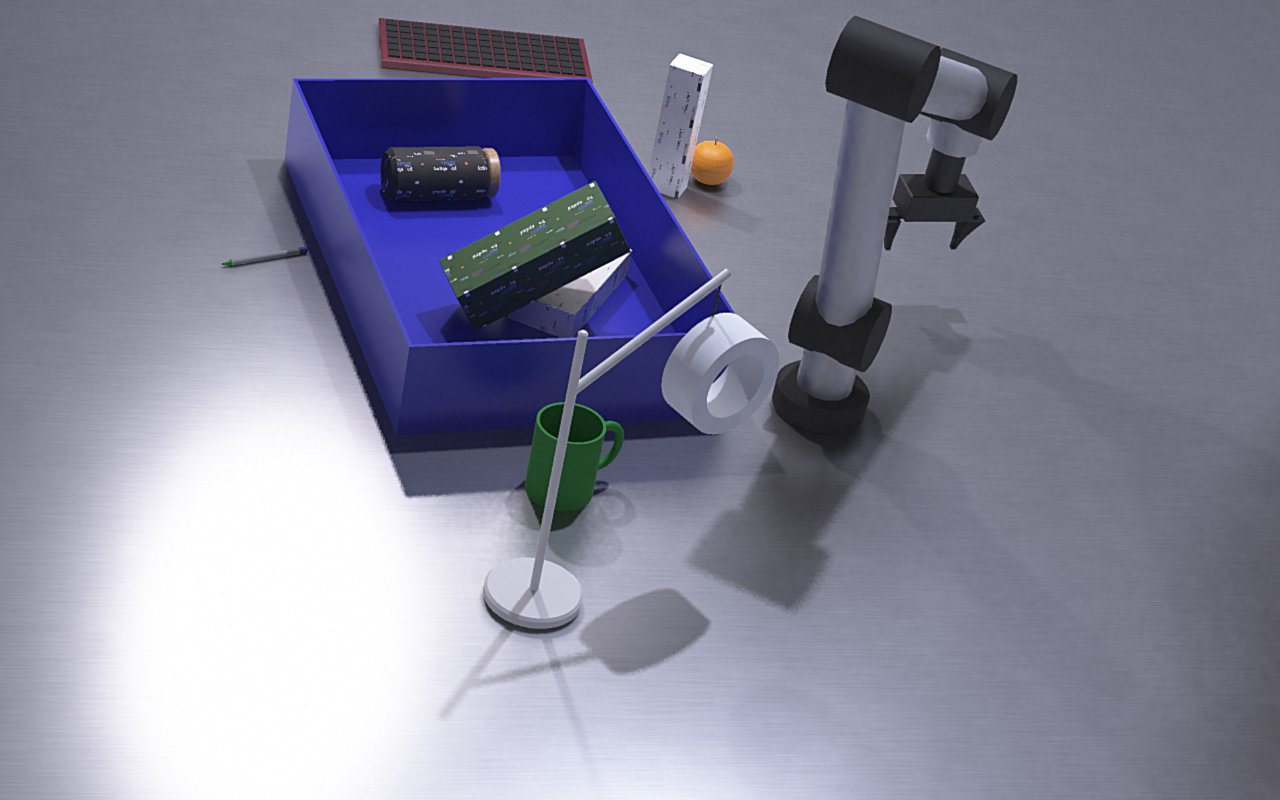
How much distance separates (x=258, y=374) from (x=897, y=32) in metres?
0.818

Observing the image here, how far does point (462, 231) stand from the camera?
3.083 metres

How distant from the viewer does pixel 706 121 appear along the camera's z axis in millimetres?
3448

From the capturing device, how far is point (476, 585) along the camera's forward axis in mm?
2519

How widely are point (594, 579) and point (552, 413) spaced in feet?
0.668

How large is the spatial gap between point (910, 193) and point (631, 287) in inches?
14.39

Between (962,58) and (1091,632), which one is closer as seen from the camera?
(1091,632)

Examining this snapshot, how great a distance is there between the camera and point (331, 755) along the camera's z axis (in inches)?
89.71

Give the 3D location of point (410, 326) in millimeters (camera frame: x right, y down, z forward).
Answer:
(-272, -87, 2886)

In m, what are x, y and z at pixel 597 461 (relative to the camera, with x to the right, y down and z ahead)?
(-0.046, 0.067, 2.636)

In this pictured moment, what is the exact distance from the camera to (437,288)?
9.724ft

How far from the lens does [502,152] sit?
10.671ft

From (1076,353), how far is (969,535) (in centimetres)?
46.0

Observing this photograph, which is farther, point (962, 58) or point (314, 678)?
point (962, 58)

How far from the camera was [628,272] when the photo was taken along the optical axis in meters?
3.072

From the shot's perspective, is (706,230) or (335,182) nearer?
(335,182)

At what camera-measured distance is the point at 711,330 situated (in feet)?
8.003

